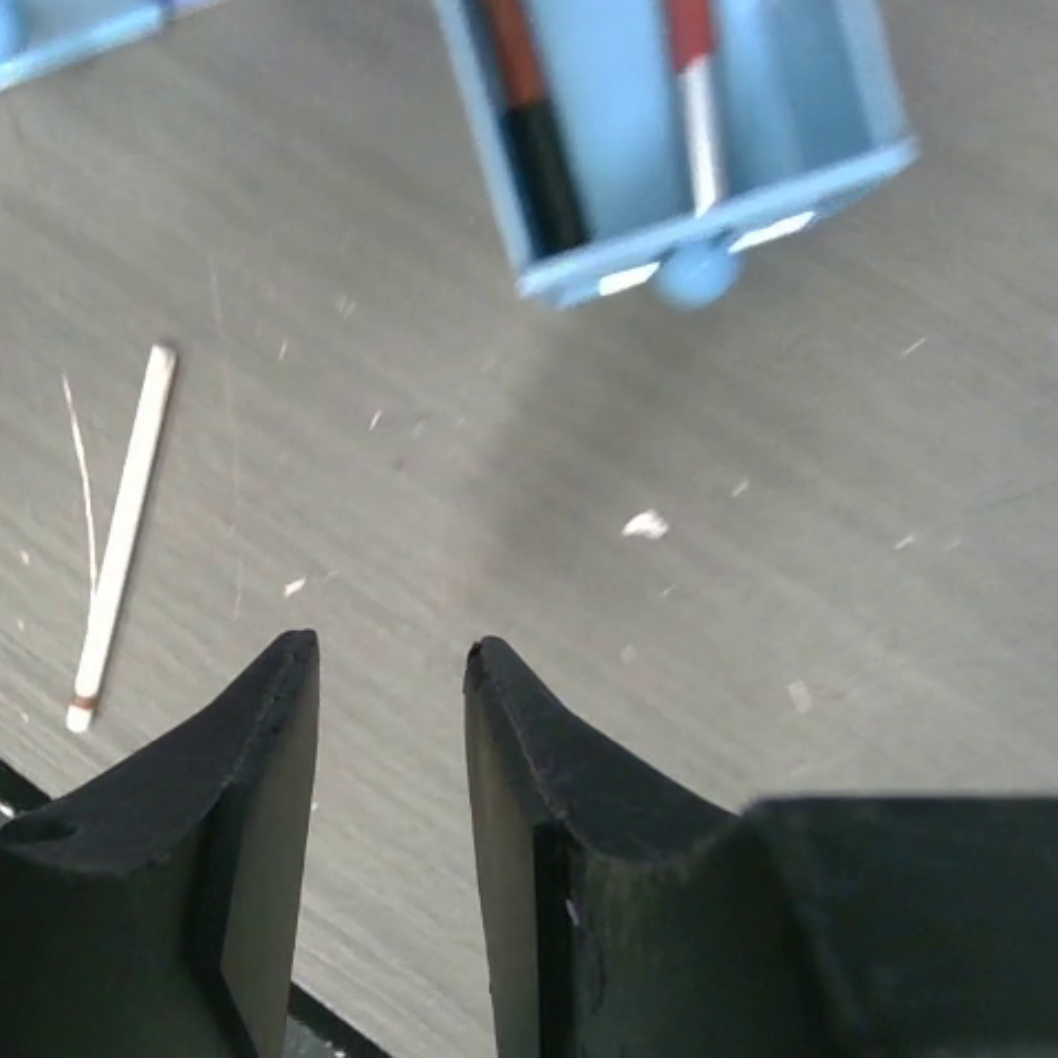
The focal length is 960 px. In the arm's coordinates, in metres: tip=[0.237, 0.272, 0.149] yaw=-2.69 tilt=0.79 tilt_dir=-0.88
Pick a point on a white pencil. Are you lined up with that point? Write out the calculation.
White pencil: at (146, 428)
Where the gripper would land if lowered vertically: (498, 553)
Offset right in the picture ≈ -0.107 m
Offset up in the picture ≈ 0.036 m
Picture right, in the arm's axes = (cos(yaw), sin(yaw)) = (cos(-2.69), sin(-2.69)) = (-0.900, -0.436)
Picture up, in the arm's axes = (-sin(yaw), cos(yaw)) = (0.436, -0.900)
Move = offset right · picture right + offset up · picture up = -0.107 · (-0.900, -0.436) + 0.036 · (0.436, -0.900) = (0.112, 0.014) m
New position = tip + move = (0.237, 0.272) + (0.112, 0.014) = (0.349, 0.286) m
Length of the move = √(0.112² + 0.014²) = 0.113 m
Lined up (within 0.02 m)? 0.113 ≥ 0.02, so no
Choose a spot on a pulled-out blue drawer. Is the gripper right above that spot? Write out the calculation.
Pulled-out blue drawer: at (810, 100)
Where the gripper would land if lowered vertically: (498, 553)
Offset right in the picture ≈ 0.075 m
Offset up in the picture ≈ 0.108 m
Picture right, in the arm's axes = (cos(yaw), sin(yaw)) = (cos(-2.69), sin(-2.69)) = (-0.900, -0.436)
Picture up, in the arm's axes = (-sin(yaw), cos(yaw)) = (0.436, -0.900)
Move = offset right · picture right + offset up · picture up = 0.075 · (-0.900, -0.436) + 0.108 · (0.436, -0.900) = (-0.020, -0.130) m
New position = tip + move = (0.237, 0.272) + (-0.020, -0.130) = (0.217, 0.142) m
Length of the move = √((-0.020)² + (-0.130)²) = 0.132 m
Lined up (within 0.02 m)? 0.132 ≥ 0.02, so no
